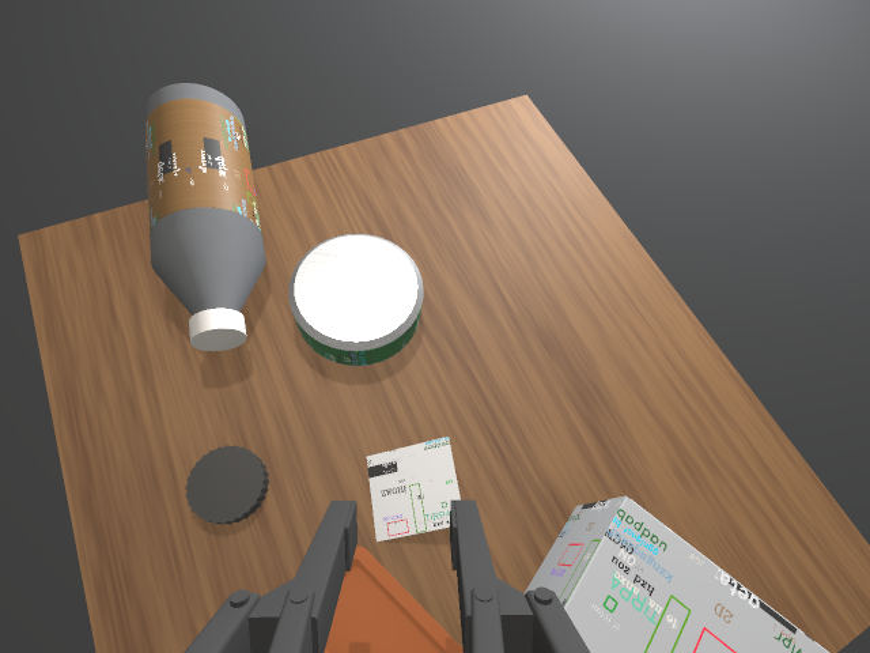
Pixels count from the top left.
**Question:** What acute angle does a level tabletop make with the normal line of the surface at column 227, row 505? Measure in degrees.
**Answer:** ~90°

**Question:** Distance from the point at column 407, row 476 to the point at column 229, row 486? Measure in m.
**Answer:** ~0.10 m

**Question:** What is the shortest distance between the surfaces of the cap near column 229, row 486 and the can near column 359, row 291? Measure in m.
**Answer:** ~0.07 m

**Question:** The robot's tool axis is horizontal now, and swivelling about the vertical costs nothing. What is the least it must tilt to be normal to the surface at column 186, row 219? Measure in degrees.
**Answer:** ~86°

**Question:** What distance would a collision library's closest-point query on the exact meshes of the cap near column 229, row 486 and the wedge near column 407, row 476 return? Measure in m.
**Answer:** ~0.06 m

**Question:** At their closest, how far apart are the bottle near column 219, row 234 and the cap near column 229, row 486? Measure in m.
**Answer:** ~0.06 m

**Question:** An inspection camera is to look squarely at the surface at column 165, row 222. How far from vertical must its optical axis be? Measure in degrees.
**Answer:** ~29°

